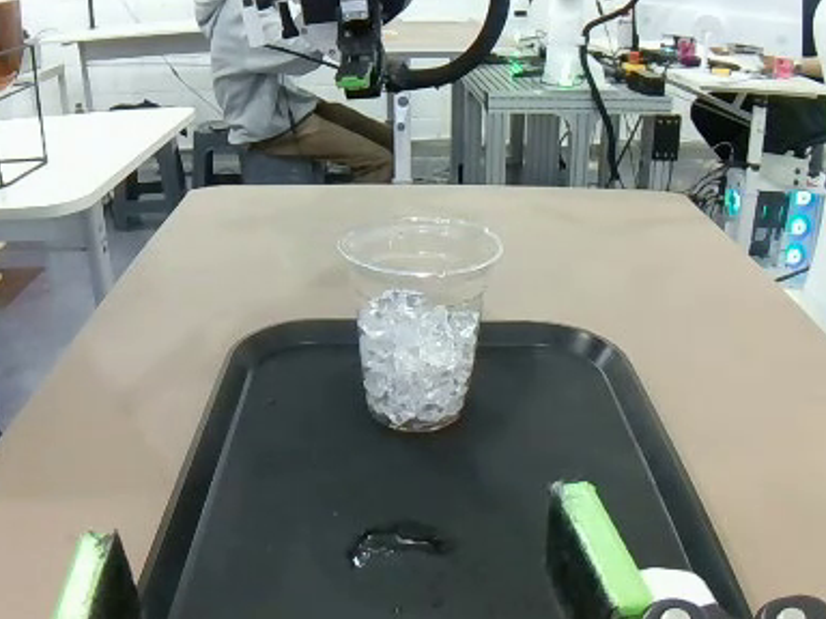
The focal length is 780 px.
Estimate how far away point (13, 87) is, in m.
1.050
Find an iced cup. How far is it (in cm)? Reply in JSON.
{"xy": [433, 344], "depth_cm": 40.8}
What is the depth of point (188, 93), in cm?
350.2
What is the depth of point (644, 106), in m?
2.213
